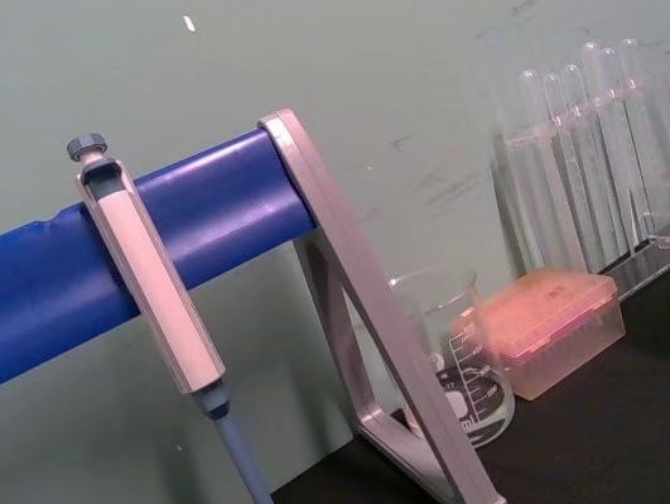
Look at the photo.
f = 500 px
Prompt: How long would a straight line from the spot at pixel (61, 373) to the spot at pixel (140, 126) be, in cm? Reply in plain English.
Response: A straight line from the spot at pixel (61, 373) to the spot at pixel (140, 126) would be 21.9 cm long.

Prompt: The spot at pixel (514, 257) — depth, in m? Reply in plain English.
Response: Relative to the camera, the spot at pixel (514, 257) sits at a depth of 0.591 m.

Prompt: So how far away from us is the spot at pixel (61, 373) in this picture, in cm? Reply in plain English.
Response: The depth of the spot at pixel (61, 373) is 40.9 cm.

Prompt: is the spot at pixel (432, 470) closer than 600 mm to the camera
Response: Yep

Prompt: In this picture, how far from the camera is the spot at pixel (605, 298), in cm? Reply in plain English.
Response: The depth of the spot at pixel (605, 298) is 49.3 cm.

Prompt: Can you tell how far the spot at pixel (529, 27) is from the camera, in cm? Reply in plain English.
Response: The distance from the camera to the spot at pixel (529, 27) is 57.9 cm.

